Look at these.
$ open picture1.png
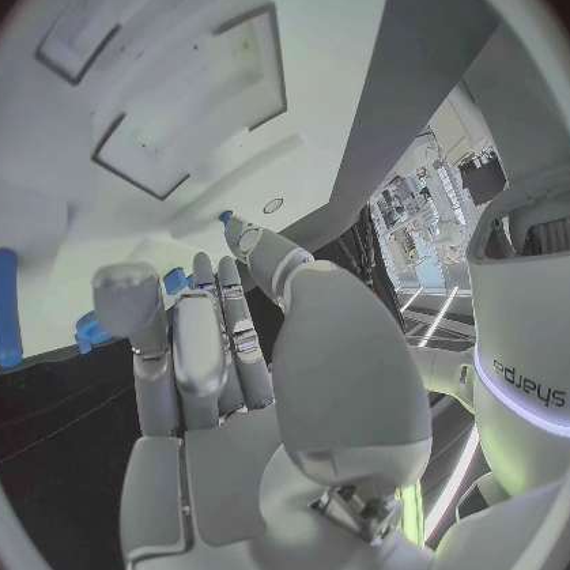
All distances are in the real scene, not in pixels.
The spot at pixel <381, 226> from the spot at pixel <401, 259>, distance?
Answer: around 26.1 in
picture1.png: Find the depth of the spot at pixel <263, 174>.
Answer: around 5.0 in
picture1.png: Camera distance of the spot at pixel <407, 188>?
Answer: around 108.1 in
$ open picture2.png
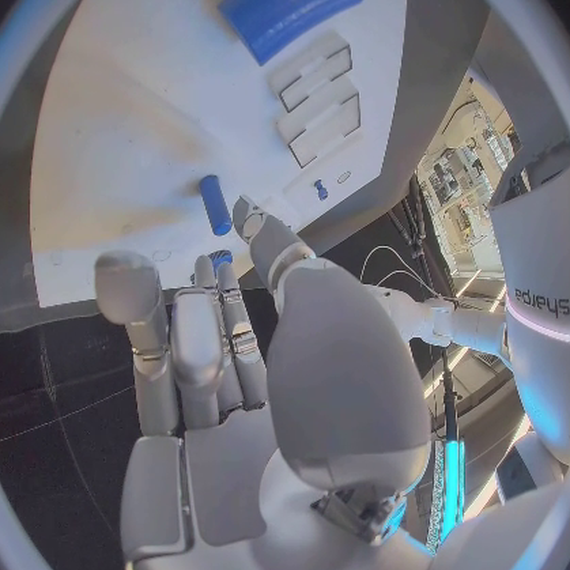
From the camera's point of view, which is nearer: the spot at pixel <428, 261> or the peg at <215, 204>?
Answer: the peg at <215, 204>
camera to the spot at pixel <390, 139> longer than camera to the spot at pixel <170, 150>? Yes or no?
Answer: yes
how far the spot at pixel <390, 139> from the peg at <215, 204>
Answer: around 10.0 in
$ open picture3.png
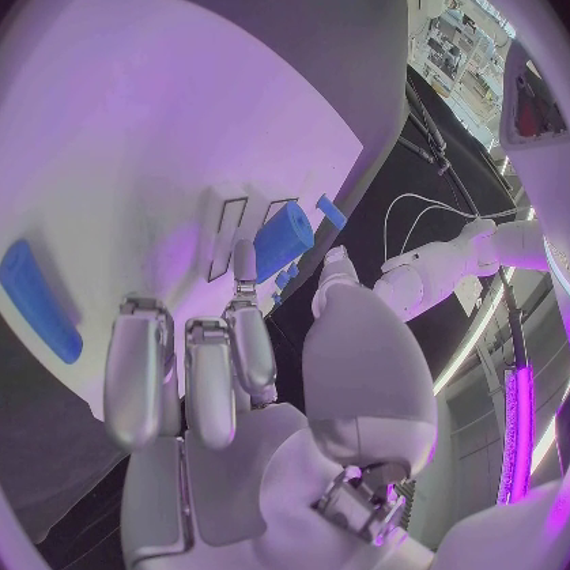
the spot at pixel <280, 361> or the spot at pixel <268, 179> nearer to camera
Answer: the spot at pixel <268, 179>
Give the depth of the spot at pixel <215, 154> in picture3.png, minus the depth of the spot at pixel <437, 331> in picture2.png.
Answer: -13.0 in
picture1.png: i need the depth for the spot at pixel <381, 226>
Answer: around 125.6 in
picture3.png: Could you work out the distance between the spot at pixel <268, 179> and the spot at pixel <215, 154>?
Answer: around 2.1 in
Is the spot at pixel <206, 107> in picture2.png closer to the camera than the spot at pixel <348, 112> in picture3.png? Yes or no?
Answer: yes
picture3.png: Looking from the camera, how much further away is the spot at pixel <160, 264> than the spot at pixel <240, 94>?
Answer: around 0.9 in
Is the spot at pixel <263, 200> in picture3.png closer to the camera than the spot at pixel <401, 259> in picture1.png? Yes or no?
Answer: yes
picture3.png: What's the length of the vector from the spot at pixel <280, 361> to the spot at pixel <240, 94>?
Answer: around 42.0 in
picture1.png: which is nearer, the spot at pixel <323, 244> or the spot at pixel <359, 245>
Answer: the spot at pixel <323, 244>
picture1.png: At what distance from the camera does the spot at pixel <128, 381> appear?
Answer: around 23.1 in
